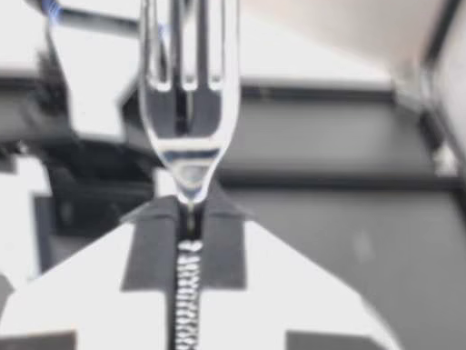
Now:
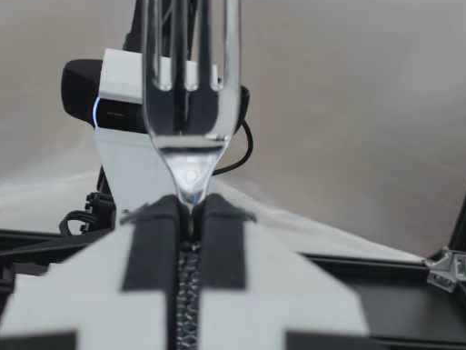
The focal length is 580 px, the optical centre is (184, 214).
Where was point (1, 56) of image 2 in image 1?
out of view
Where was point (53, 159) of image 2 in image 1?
out of view
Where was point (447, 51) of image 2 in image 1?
out of view
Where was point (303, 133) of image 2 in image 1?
out of view
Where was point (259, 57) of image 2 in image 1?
out of view
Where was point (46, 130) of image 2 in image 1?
out of view
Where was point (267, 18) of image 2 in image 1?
out of view
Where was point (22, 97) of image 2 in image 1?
out of view
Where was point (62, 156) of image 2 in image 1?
out of view
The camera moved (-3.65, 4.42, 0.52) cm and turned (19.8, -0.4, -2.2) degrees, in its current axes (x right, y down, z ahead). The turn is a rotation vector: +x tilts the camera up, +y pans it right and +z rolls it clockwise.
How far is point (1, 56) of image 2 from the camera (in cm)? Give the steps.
Same point in image 1: out of view, so can't triangulate
Estimated depth: about 74.2 cm
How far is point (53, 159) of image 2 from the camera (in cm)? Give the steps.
Same point in image 1: out of view, so can't triangulate
Estimated depth: about 87.0 cm
